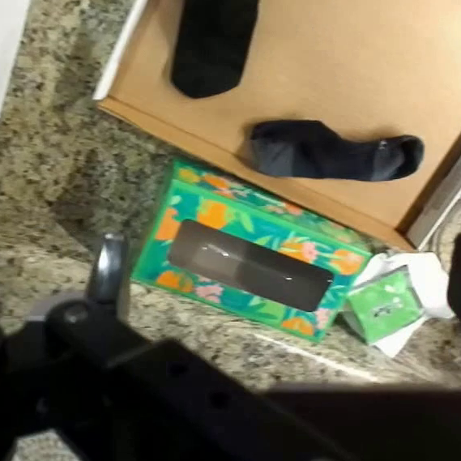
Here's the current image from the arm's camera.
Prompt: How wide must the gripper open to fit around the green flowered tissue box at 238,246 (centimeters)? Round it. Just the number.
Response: 13

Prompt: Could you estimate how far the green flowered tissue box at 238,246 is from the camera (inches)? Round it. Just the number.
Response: 24

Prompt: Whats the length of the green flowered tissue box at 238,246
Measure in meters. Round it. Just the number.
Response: 0.22

